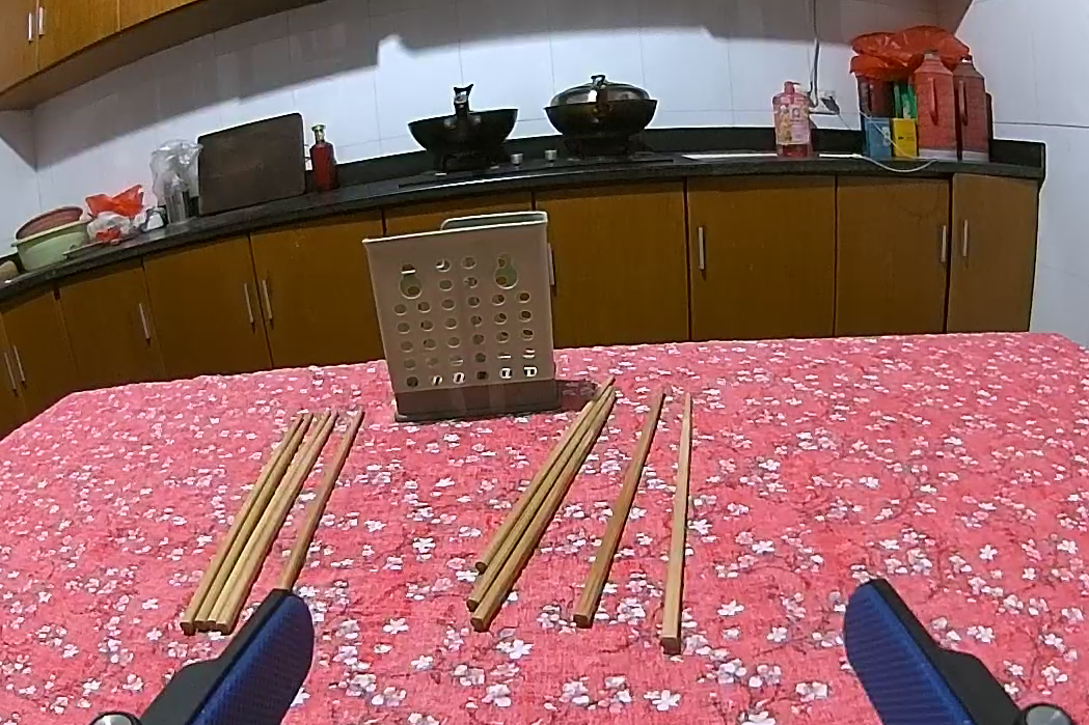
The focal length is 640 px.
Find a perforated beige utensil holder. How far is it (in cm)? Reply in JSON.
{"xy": [463, 297], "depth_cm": 45.2}
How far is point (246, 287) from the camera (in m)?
1.539
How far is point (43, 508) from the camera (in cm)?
37.1
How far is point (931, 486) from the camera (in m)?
0.341
